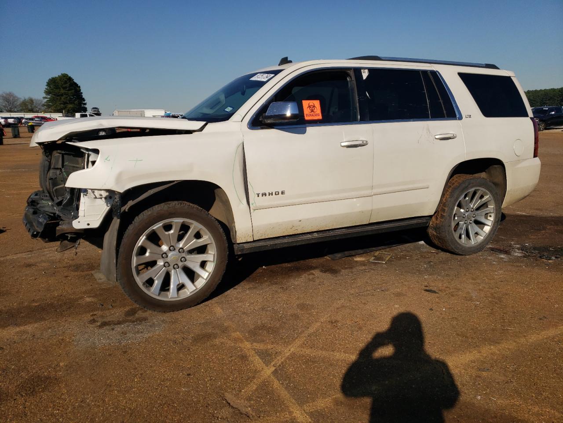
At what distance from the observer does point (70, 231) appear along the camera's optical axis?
3498 millimetres

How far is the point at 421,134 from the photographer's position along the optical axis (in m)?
4.44

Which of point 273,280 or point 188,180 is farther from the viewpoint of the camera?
point 273,280

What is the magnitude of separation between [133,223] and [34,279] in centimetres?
174

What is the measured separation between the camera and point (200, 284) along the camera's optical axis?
12.2ft

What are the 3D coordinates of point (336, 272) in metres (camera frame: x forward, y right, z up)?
(4.58, 0.57, -0.64)

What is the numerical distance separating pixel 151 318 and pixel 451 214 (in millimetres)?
3261

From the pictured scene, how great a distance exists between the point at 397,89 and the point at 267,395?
3.28 metres

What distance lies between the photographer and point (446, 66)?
192 inches

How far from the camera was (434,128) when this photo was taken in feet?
14.8

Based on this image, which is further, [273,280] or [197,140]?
[273,280]

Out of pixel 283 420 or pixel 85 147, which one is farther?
pixel 85 147

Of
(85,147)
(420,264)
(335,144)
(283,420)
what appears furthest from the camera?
(420,264)

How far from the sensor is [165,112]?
7.94m

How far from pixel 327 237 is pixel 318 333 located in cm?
110

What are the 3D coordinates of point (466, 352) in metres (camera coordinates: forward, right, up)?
(3.00, 1.27, -0.97)

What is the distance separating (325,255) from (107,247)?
254 cm

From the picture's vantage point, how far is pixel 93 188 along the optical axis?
3.27 meters

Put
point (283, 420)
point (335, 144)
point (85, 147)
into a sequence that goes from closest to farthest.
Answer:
point (283, 420) → point (85, 147) → point (335, 144)

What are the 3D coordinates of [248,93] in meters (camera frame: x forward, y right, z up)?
(4.11, -0.31, 1.11)

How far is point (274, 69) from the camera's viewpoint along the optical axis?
4289 mm

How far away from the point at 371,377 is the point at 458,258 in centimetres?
273

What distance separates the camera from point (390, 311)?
365 centimetres
